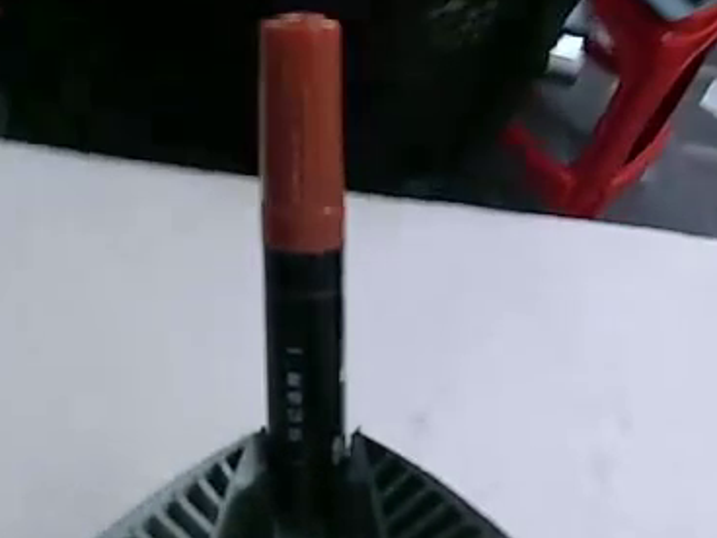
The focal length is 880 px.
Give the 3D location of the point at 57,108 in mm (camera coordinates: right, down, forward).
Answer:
(-266, -142, 780)

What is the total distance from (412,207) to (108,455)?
0.23 m

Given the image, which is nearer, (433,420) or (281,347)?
(281,347)

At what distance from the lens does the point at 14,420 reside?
39.9 cm

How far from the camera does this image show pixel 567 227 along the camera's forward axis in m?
0.54

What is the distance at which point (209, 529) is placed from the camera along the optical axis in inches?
4.17

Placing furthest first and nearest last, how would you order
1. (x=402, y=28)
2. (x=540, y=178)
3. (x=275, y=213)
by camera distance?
(x=540, y=178) → (x=402, y=28) → (x=275, y=213)

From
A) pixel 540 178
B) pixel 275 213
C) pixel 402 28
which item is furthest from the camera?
pixel 540 178

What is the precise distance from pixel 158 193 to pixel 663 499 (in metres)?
0.31

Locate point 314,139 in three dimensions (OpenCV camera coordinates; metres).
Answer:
(-0.006, -0.019, 0.128)

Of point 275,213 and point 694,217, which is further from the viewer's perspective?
point 694,217

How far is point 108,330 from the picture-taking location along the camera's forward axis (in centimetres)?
43.4

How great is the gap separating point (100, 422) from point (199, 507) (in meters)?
0.31

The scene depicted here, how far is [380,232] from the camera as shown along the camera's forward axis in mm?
504

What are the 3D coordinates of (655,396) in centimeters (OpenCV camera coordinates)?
(16.0, 6.9, 47.7)

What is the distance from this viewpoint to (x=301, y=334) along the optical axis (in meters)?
0.13

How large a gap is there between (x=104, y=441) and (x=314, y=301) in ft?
1.00

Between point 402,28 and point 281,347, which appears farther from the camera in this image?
point 402,28

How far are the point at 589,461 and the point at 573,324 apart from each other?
8.2 cm

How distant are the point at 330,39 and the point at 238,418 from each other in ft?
1.02

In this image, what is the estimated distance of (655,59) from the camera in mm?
1251

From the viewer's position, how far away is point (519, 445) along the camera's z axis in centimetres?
44.3

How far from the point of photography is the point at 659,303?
516 millimetres
